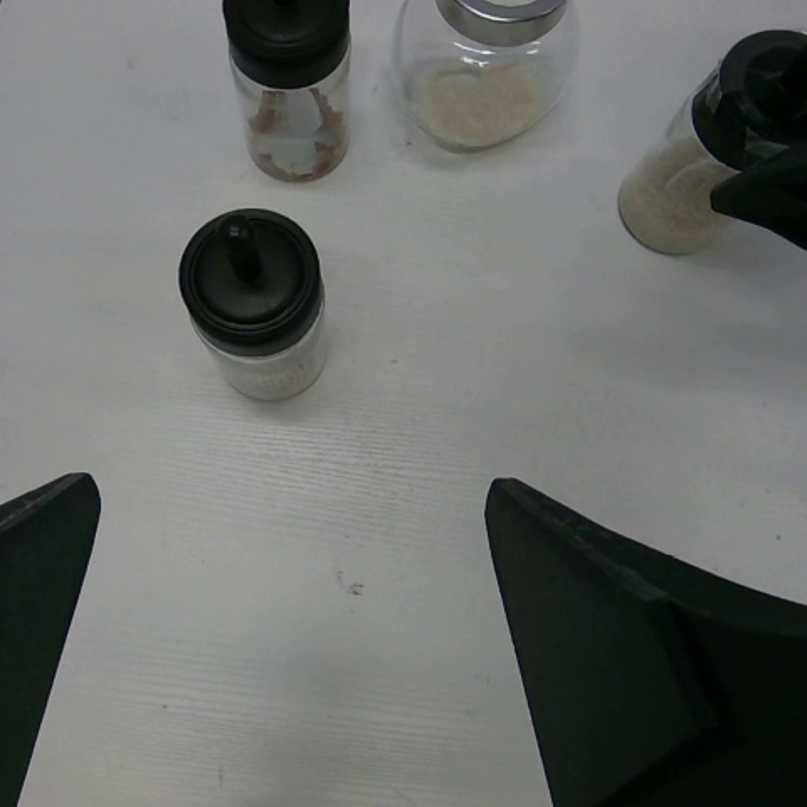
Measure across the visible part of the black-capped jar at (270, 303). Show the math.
Physical size ~ 5.8 cm
Edges: (188, 308), (322, 301)
Size in the image = sqrt((322 - 188)**2 + (308 - 301)**2) = 134 px
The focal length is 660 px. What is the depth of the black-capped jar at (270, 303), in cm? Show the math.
Depth = focal length * physical size / size in the image = 660 * 5.8 / 134 = 28.6 cm
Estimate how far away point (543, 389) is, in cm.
37.5
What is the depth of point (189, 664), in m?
0.349
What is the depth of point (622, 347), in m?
0.379
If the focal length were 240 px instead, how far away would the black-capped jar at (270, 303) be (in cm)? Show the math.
Depth = focal length * physical size / size in the image = 240 * 5.8 / 134 = 10.4 cm
